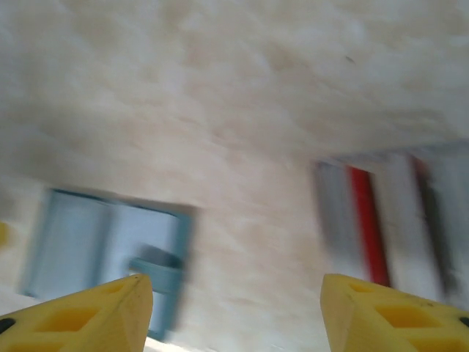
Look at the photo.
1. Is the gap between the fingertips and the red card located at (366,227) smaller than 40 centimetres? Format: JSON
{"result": true}
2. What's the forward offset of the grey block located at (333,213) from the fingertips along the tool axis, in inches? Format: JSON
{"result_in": 4.9}
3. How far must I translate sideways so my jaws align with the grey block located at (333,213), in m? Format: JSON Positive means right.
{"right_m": 0.079}
